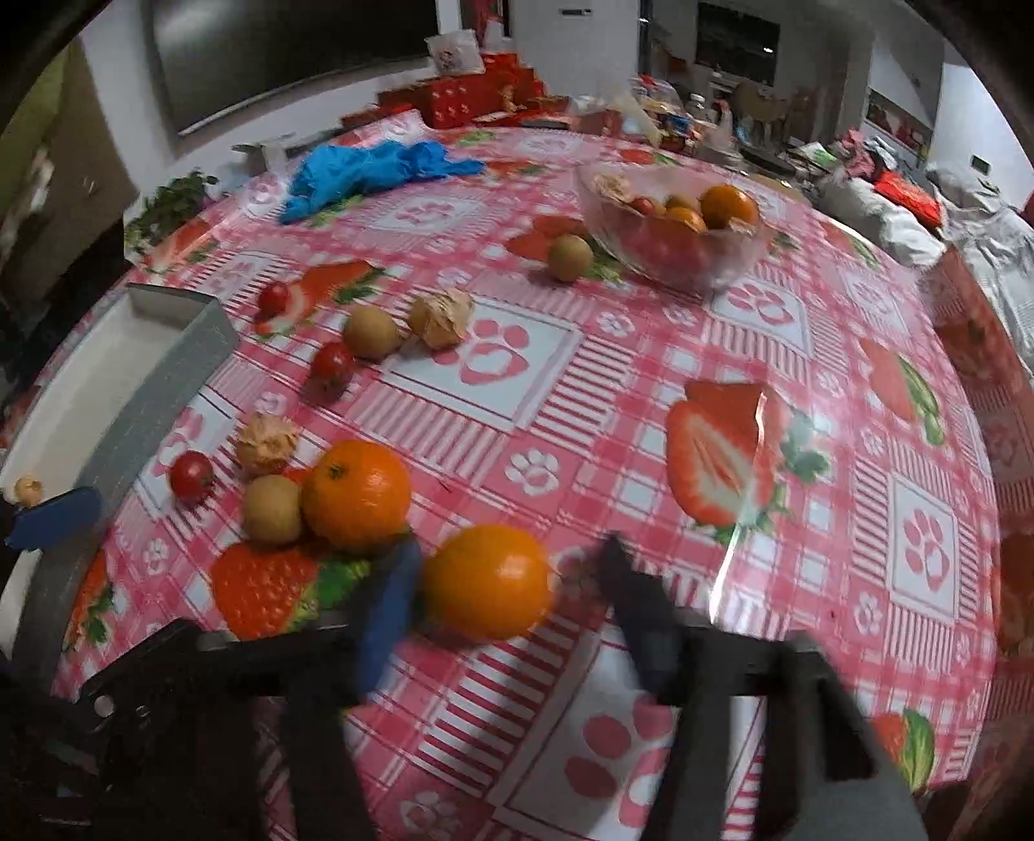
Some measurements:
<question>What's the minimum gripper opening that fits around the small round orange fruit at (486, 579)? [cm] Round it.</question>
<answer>4 centimetres</answer>
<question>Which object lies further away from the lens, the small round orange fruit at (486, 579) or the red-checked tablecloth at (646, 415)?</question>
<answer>the red-checked tablecloth</answer>
